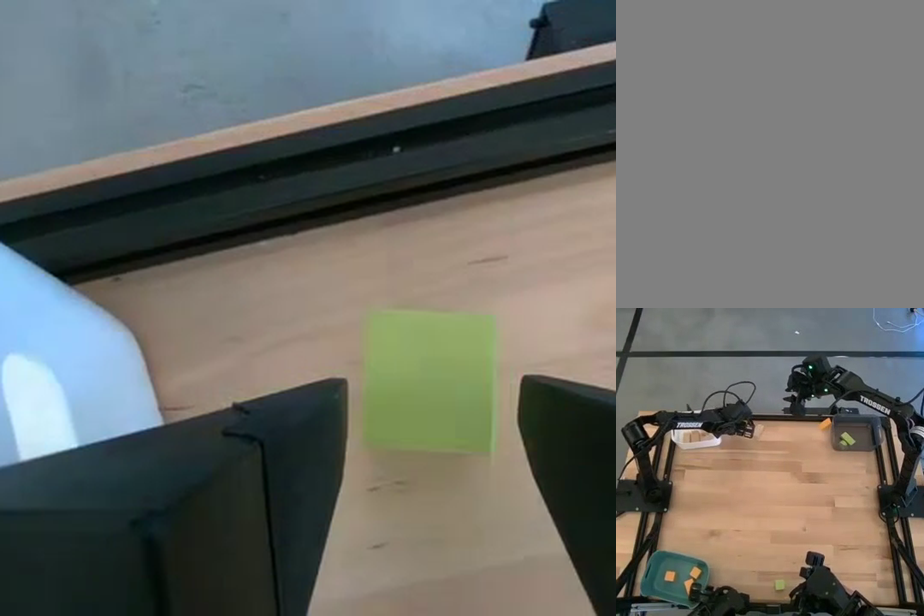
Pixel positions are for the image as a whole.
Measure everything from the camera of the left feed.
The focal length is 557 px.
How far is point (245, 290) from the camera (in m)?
0.150
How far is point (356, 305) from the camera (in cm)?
14.8
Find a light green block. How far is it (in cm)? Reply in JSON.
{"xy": [428, 380], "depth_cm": 11.8}
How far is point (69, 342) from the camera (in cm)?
10.4
